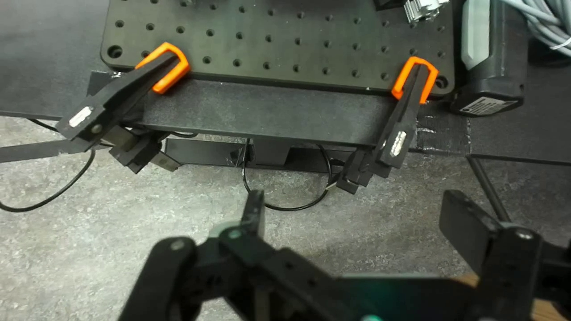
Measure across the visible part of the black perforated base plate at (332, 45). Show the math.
Real size ~ 29.1 cm
Edge pixels: (104, 36), (452, 49)
Size in the image = sqrt((452 - 104)**2 + (49 - 36)**2) = 348 px
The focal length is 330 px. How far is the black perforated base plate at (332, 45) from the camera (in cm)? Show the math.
Distance from the camera = focal length * real size / size in the image = 330 * 29.1 / 348 = 27.6 cm
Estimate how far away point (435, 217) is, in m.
1.021
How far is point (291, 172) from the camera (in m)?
1.025
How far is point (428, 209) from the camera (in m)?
1.023
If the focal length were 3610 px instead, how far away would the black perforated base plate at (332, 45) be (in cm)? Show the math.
Distance from the camera = focal length * real size / size in the image = 3610 * 29.1 / 348 = 301.9 cm
